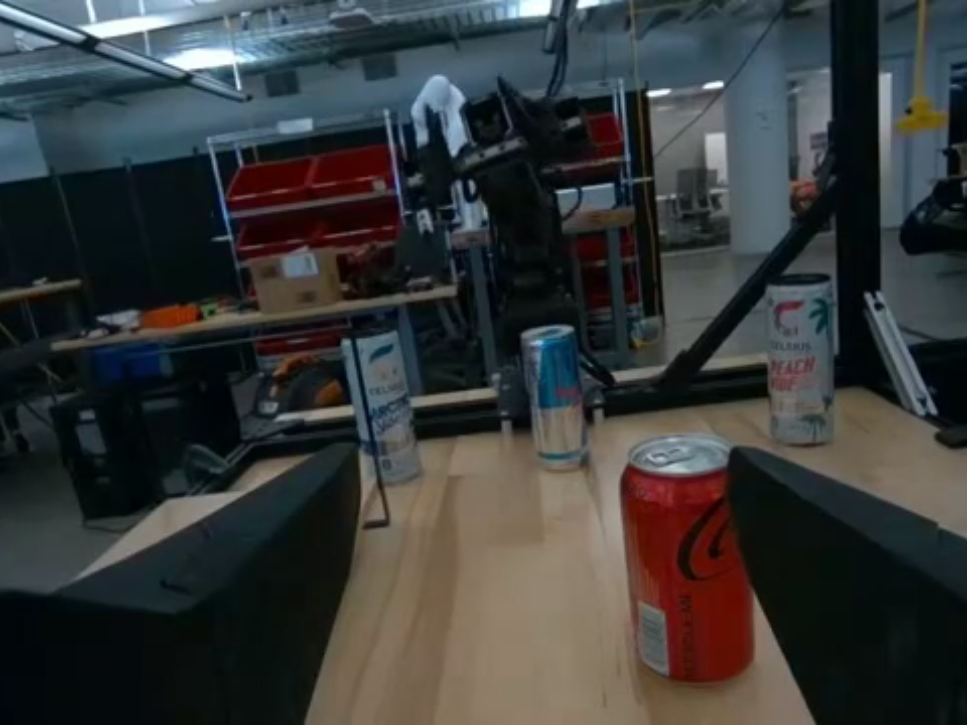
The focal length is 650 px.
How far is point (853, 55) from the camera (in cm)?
63.5
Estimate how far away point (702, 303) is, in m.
4.114
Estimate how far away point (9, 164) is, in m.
4.671
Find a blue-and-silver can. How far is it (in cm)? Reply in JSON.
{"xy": [548, 343], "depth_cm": 60.3}
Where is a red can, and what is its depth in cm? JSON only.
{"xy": [687, 576], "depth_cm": 31.8}
